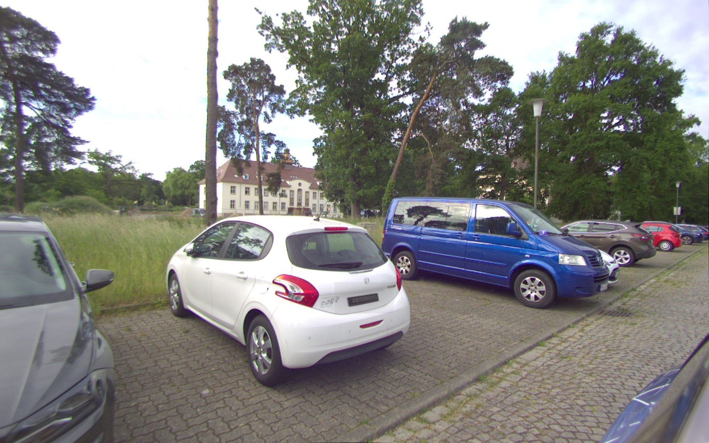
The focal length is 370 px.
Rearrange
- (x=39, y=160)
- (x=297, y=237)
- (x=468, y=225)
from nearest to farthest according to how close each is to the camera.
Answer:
(x=297, y=237), (x=468, y=225), (x=39, y=160)

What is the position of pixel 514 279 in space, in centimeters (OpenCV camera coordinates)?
(312, 113, 694)

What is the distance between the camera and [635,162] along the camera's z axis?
1705 inches

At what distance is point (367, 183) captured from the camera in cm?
3982

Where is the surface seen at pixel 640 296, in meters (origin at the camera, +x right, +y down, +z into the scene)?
(6.22, 1.63, 7.84)

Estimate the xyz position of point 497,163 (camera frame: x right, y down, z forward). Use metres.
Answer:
(17.65, -6.13, 43.64)

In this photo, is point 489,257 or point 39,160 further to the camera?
point 39,160

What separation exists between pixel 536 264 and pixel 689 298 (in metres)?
3.54

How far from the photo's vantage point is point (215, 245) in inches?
178

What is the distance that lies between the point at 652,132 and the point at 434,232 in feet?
170

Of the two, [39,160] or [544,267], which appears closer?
[544,267]

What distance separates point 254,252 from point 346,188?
3838 cm

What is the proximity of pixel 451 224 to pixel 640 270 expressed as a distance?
810 cm

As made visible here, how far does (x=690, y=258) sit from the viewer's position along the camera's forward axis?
15.5 m

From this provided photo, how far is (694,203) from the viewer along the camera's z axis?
76.3 meters

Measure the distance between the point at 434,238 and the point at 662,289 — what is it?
5.47m

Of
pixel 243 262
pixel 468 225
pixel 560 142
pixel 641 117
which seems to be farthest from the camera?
pixel 560 142

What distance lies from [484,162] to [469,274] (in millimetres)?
40375

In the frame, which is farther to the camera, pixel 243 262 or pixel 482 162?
pixel 482 162

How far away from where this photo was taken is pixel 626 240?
1294 cm

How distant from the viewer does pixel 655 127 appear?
4697cm

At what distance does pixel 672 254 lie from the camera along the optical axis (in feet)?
56.5

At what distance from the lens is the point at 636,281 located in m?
9.41
